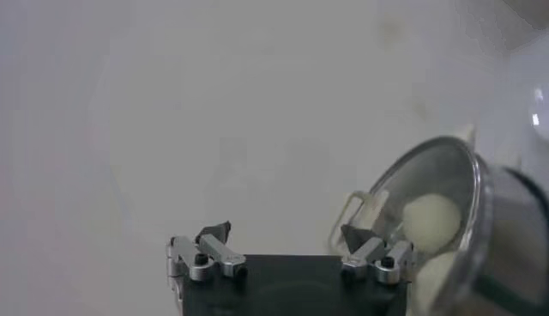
point (151, 137) distance to camera: 0.665 m.
point (339, 74) range from camera: 0.708 m.
point (346, 158) camera depth: 0.684 m.
distance point (339, 74) to point (346, 158): 0.212 m.
point (159, 95) observed depth: 0.678 m.
depth to point (503, 26): 0.757 m.
point (487, 131) depth estimate: 0.708 m.
